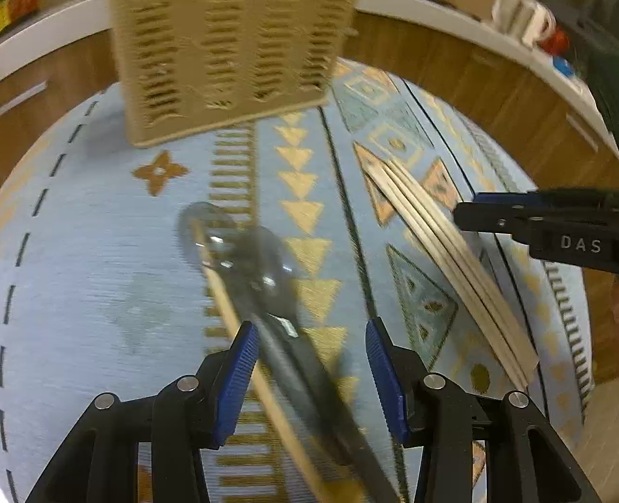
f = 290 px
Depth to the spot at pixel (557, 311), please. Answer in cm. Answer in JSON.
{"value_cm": 18.7}
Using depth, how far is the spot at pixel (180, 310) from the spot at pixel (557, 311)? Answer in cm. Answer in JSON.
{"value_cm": 29.4}
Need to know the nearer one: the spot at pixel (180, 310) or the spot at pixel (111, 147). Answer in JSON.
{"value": "spot at pixel (180, 310)"}
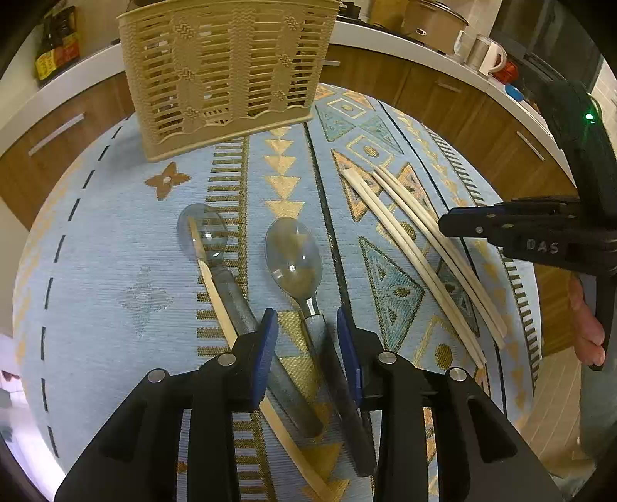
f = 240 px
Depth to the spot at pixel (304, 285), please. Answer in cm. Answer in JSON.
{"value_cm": 13.0}
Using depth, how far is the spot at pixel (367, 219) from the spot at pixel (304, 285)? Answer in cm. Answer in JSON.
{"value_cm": 8.4}
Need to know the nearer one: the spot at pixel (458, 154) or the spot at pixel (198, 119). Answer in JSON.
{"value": "spot at pixel (198, 119)"}
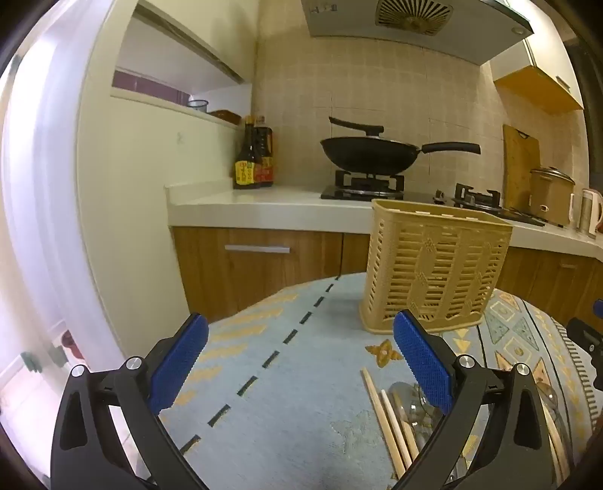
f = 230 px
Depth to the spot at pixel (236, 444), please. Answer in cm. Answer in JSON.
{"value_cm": 12.3}
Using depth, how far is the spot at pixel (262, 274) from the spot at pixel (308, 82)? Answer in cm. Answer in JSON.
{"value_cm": 88.6}
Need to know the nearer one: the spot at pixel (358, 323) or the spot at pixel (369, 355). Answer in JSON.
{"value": "spot at pixel (369, 355)"}
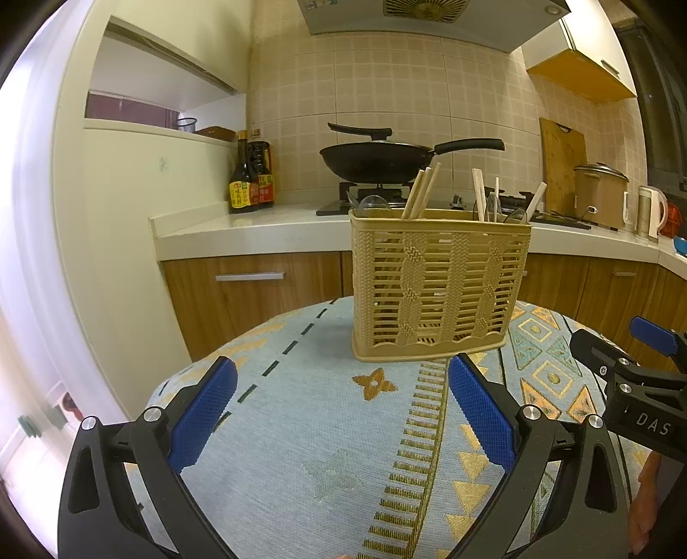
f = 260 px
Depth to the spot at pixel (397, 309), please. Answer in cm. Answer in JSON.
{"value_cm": 24.4}
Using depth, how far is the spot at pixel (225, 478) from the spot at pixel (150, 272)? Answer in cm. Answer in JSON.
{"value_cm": 47.8}
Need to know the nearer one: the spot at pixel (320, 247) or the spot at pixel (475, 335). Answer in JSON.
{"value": "spot at pixel (475, 335)"}
